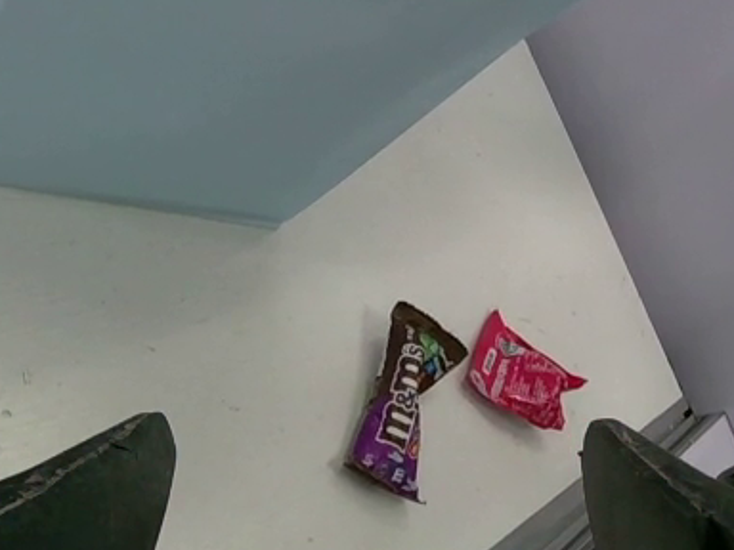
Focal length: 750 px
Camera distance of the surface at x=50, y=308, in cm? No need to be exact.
~38 cm
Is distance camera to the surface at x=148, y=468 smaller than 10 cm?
no
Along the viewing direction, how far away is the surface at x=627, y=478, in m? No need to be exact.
~0.12 m
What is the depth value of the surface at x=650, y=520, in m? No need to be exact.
~0.10 m
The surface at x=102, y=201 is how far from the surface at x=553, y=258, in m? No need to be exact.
~0.44 m
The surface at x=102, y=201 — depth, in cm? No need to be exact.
~42 cm
